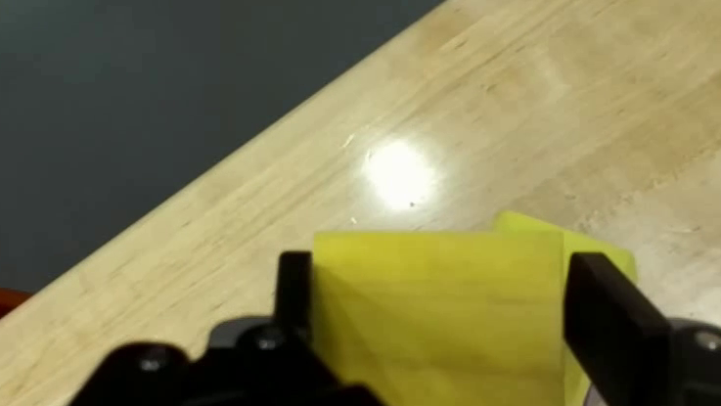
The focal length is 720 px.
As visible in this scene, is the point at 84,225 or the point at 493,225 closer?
the point at 493,225

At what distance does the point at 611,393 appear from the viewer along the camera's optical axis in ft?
0.476

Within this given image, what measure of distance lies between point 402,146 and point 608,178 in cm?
8.7

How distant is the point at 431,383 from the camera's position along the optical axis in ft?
0.475

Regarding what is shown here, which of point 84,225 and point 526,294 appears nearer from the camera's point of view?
point 526,294

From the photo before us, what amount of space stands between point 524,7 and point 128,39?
177.6cm

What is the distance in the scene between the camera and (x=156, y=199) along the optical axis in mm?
1700

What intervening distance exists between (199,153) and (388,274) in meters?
1.597

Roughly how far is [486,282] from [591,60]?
0.187 meters

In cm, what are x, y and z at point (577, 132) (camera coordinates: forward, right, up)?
(29.5, 8.7, 2.8)

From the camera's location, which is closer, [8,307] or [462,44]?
[462,44]

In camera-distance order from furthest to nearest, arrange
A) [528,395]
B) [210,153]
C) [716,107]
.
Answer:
[210,153]
[716,107]
[528,395]

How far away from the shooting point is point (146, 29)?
1.905 metres

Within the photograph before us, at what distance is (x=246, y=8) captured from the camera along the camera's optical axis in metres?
1.792

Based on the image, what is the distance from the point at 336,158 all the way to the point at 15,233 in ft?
5.772

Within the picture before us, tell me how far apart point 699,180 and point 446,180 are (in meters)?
0.095

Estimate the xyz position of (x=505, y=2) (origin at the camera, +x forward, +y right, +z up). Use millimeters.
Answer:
(327, 64, 90)

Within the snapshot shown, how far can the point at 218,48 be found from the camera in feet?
5.845

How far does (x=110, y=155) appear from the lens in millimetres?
1804

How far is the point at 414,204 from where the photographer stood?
0.310m

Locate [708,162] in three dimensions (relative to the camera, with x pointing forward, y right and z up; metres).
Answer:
(0.273, 0.128, 0.015)

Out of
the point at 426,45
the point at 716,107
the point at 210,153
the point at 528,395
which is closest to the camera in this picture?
the point at 528,395

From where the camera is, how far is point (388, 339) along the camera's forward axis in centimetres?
14.9
